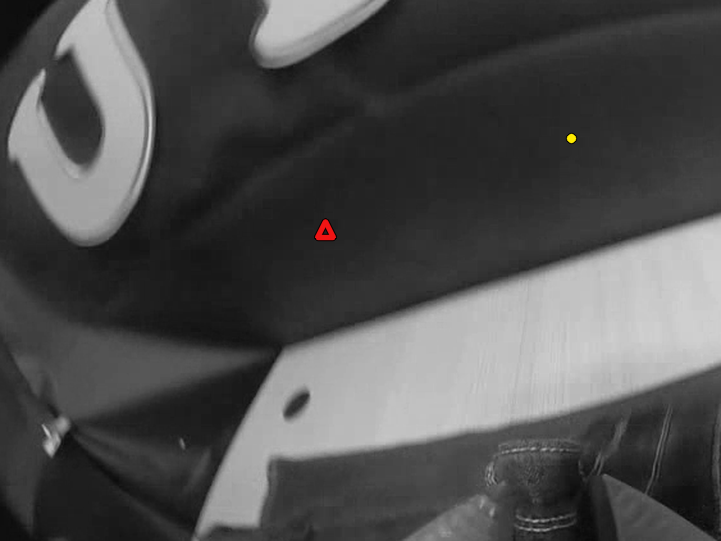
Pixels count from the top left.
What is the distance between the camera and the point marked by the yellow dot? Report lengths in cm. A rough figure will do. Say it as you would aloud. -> twenty-seven centimetres
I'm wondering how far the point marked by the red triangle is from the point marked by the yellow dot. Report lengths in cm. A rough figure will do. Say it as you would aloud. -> twenty-three centimetres
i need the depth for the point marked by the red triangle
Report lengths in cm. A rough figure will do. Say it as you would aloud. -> thirty-nine centimetres
